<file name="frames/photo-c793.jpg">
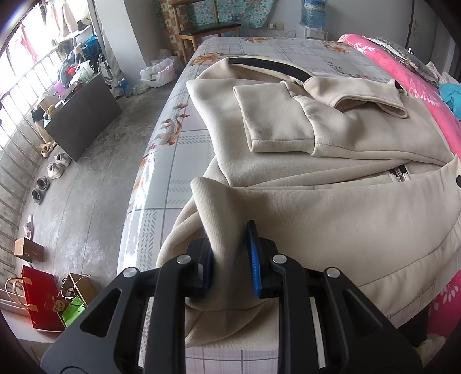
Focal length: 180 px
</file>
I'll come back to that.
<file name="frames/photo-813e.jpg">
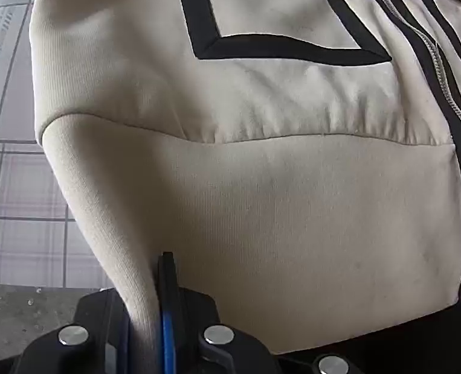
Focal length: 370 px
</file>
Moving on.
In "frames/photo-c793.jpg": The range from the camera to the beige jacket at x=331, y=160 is 6.0 in.
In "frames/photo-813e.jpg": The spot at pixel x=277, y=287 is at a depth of 5.4 in.
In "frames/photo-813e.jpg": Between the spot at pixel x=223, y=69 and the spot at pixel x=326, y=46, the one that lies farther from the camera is the spot at pixel x=326, y=46.
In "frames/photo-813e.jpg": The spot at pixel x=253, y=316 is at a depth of 5.2 in.
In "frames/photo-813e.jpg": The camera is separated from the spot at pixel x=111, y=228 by 4.0 in.
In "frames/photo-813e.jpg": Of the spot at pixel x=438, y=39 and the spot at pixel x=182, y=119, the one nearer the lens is the spot at pixel x=182, y=119.
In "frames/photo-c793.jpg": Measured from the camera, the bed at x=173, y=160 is 7.1 in away.
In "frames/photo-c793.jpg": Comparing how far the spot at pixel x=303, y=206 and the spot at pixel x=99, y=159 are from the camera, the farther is the spot at pixel x=99, y=159.
